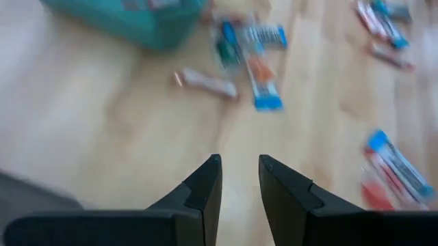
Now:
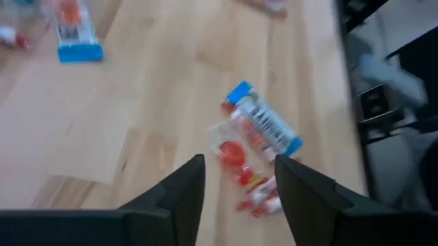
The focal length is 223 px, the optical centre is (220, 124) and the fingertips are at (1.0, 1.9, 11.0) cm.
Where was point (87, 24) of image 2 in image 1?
[271, 81]
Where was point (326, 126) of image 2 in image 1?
out of view
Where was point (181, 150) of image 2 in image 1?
[336, 182]
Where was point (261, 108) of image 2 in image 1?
[394, 154]
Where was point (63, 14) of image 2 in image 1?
[259, 73]
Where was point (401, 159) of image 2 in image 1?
out of view
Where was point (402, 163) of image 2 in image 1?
out of view
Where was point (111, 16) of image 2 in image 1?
[281, 72]
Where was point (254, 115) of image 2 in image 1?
[389, 160]
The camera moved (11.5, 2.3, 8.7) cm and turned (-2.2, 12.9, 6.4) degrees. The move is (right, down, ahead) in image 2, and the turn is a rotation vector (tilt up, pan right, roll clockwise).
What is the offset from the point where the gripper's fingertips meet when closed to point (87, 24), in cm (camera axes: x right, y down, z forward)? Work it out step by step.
Match in image 1: (271, 81)
Lens distortion: small
Corrected for the turn = (271, 81) rotated by (2.2, -12.9, -6.4) degrees = (215, 71)
Shift in x = 215 - 87 = 128 px
Pixels from centre = 215 - 220 = -5 px
Depth = (focal length * move right - pixels from centre * move ahead) / shift = (223 * 11.5 - (-5) * 8.7) / 128 = (2564.5 - (-43.5)) / 128 = 2608 / 128 = 20.4 cm
Right of the camera: about -12.5 cm
Down from the camera: about -9.3 cm
From the fingertips = (right, down, depth) - fingertips = (-12.5, -9.3, 20.4) - (1.0, 1.9, 11.0) = (-13.5, -11.2, 9.4) cm
If I closed now, would that point be between the fingertips? no
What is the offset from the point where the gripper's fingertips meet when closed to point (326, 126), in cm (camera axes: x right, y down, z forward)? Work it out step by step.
Match in image 1: out of view, so can't triangulate
Estimated depth: about 27.8 cm
Right of the camera = (x - centre x) * depth / focal length = (326 - 220) * 27.8 / 223 = 13.2 cm
Down from the camera = (y - centre y) * depth / focal length = (126 - 124) * 27.8 / 223 = 0.2 cm
From the fingertips = (right, down, depth) - fingertips = (13.2, 0.2, 27.8) - (1.0, 1.9, 11.0) = (12.2, -1.7, 16.8) cm
If I closed now, would that point be between the fingertips? no
